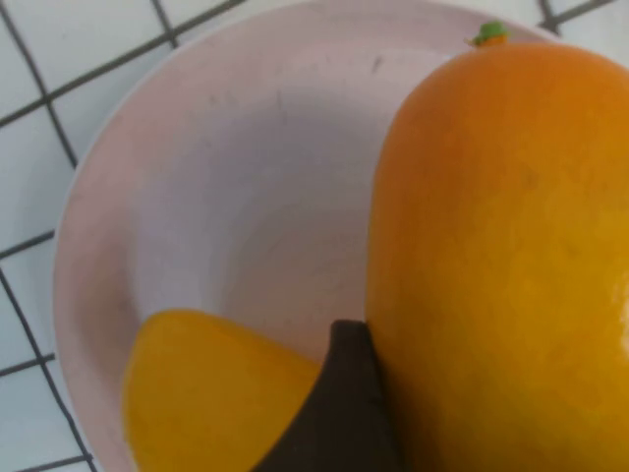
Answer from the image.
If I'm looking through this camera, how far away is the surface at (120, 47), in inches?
7.4 inches
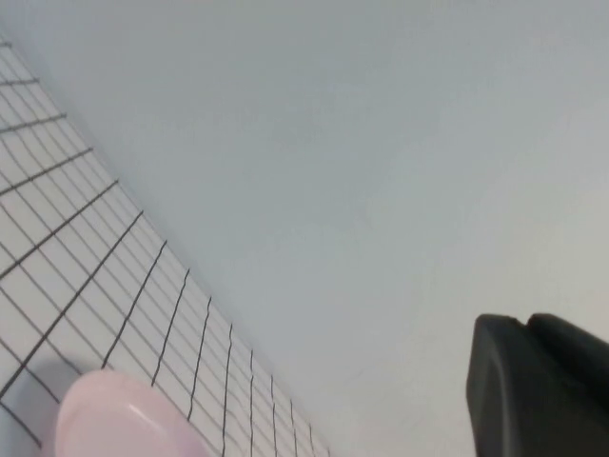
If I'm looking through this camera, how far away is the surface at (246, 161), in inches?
28.5 inches
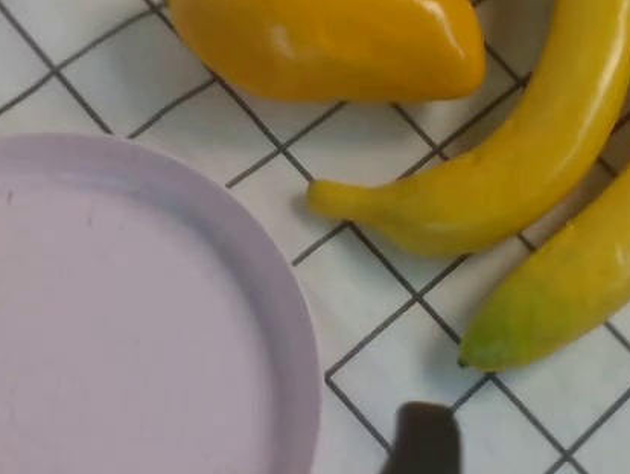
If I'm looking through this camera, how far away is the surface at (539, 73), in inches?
13.5 inches
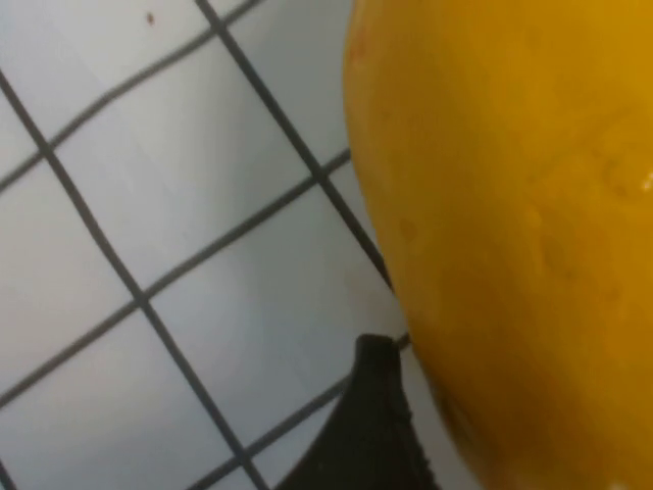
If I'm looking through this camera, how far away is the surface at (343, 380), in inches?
5.4 inches
